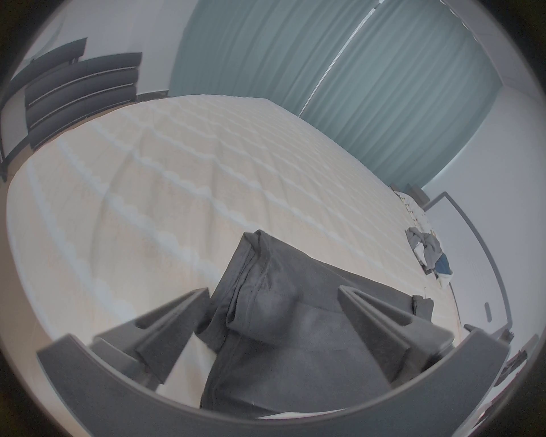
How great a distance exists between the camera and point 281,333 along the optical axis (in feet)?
0.368

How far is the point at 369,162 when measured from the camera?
1.348 m

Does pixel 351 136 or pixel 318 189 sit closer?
pixel 318 189

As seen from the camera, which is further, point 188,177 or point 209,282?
point 188,177

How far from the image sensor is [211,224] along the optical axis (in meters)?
0.166

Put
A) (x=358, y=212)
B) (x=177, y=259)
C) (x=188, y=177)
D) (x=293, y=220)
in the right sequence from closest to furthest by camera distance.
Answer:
(x=177, y=259) → (x=188, y=177) → (x=293, y=220) → (x=358, y=212)

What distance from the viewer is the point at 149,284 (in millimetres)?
98

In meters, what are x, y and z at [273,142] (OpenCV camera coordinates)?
(0.004, -0.228, 0.408)

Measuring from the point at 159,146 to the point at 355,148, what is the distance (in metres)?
1.635

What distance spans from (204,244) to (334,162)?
2.122ft

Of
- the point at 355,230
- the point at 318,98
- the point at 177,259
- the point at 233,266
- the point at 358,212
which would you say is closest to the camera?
the point at 177,259

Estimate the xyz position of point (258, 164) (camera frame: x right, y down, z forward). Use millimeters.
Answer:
(-28, -110, 289)

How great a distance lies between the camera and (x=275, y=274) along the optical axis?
0.466ft

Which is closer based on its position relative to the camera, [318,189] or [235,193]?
[235,193]

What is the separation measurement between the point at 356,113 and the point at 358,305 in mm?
1623

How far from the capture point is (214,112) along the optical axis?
0.376 m

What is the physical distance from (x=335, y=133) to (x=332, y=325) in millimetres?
1581

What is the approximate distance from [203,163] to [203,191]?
0.066 m

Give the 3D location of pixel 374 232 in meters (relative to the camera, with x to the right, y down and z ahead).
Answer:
(0.298, 0.039, 0.372)

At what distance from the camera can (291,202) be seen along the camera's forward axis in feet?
0.863

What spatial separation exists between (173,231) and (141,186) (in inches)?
3.17

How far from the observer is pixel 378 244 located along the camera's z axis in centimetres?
33.9

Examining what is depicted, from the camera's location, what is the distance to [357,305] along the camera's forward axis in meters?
0.066
